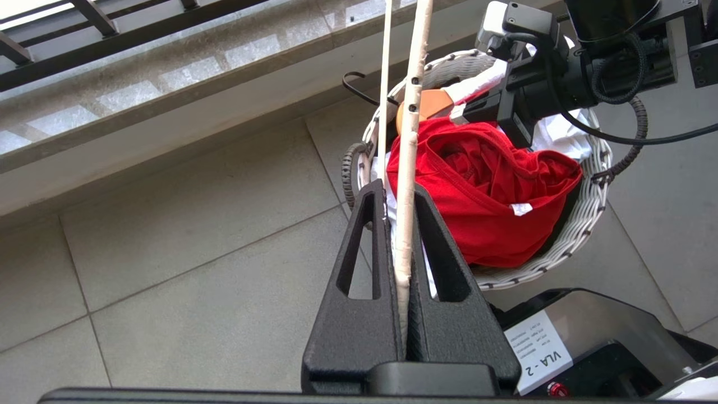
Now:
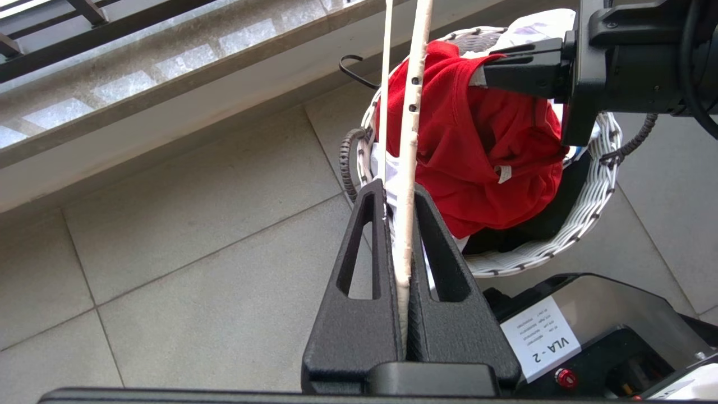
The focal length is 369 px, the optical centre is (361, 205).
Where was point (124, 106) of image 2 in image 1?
[129, 114]
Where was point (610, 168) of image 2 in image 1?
[601, 187]
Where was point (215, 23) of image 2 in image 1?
[222, 37]
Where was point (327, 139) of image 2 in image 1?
[326, 153]
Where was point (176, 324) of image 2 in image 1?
[170, 332]
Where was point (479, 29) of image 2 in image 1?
[477, 51]
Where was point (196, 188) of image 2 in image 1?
[195, 197]
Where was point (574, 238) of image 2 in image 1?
[566, 253]
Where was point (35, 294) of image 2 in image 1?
[27, 300]
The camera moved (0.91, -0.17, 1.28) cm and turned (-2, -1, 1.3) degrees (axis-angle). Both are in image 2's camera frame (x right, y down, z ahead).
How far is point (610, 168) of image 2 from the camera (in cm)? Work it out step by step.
Same point in image 1: (601, 187)
Lens distortion: small
Without the rotation = (601, 187) rotated by (2, 1, -1.3) degrees = (610, 168)
Shift in x = 610 − 610 = 0 px, too small to triangulate
Depth ≈ 53.2 cm
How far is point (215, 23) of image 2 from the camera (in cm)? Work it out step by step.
Same point in image 1: (222, 37)
Lens distortion: small
Without the rotation = (222, 37) rotated by (2, 1, -1.3) degrees = (223, 26)
Shift in x = 223 − 215 = 8 px, too small to triangulate
Depth ≈ 62.6 cm
